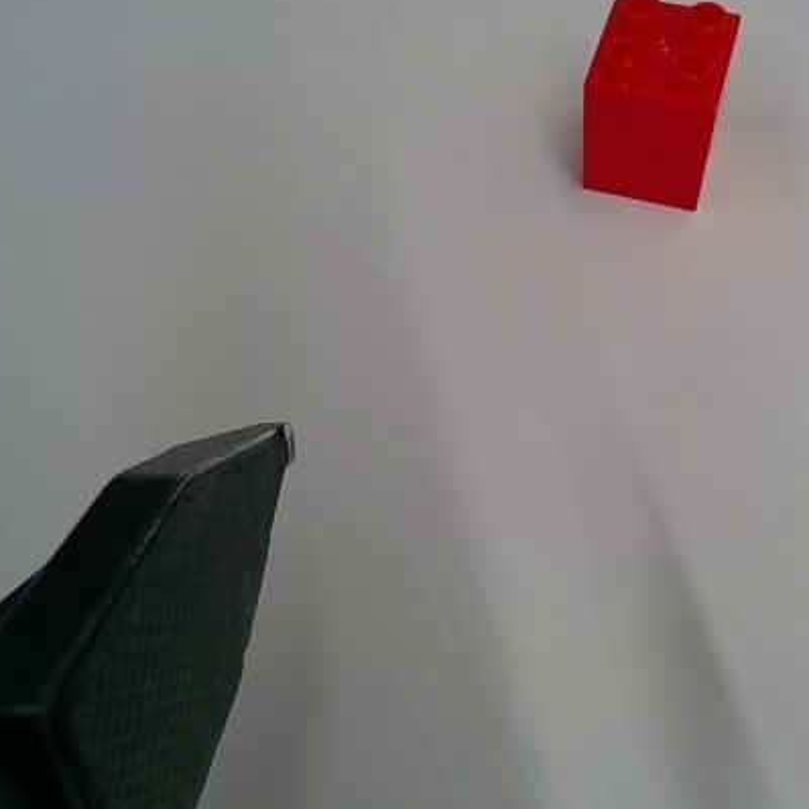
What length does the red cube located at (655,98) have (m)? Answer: 0.048
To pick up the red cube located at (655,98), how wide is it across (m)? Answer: 0.031
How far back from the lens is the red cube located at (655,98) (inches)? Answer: 7.2
